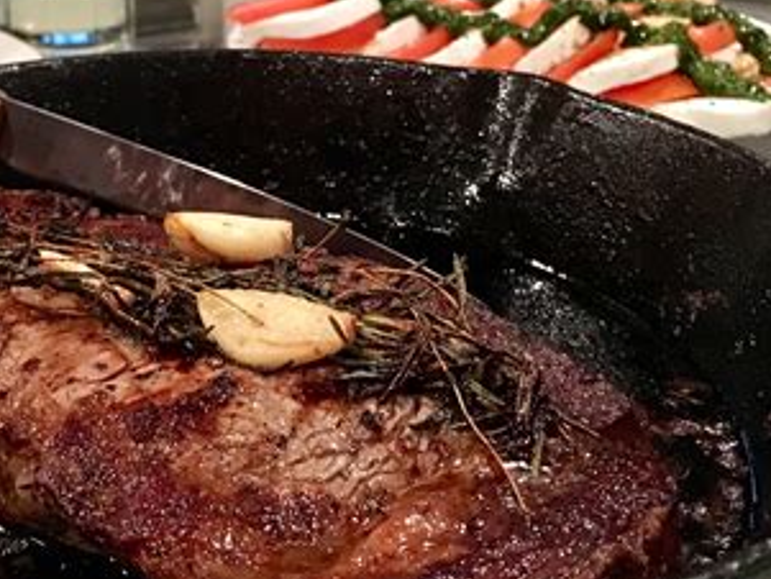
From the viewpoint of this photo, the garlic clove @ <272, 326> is 469 mm away.
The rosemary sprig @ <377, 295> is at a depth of 493 mm.
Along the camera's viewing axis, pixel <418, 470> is 449 mm out.
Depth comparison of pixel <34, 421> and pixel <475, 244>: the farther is pixel <475, 244>.
